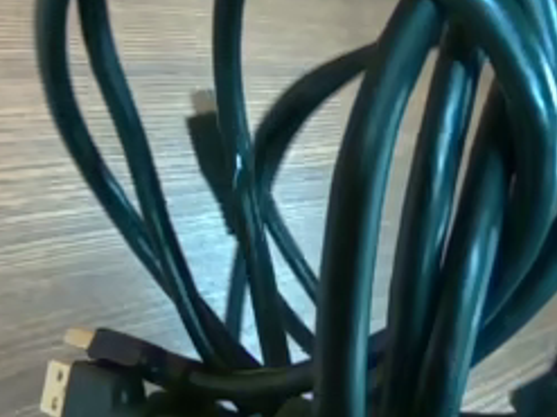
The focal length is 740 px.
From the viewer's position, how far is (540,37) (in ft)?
0.253

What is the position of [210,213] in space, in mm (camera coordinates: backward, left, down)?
(-366, 32, 2)

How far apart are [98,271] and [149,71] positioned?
0.317 feet

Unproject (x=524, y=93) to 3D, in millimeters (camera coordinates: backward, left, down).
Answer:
(-78, -27, -13)

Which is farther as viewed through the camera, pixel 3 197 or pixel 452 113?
pixel 3 197

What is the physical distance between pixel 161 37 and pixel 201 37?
0.024 meters

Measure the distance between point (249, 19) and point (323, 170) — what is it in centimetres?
9.4

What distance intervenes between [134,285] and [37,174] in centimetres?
6.5

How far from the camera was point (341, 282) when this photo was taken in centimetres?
8.1

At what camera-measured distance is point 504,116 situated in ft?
0.273

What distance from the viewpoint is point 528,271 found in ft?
0.318

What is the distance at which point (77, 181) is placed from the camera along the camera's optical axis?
12.66 inches

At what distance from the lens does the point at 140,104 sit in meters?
0.344

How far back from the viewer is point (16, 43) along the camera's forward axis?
308mm

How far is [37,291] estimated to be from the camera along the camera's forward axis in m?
0.307

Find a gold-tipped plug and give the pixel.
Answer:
(62, 386)

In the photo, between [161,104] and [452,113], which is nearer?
[452,113]
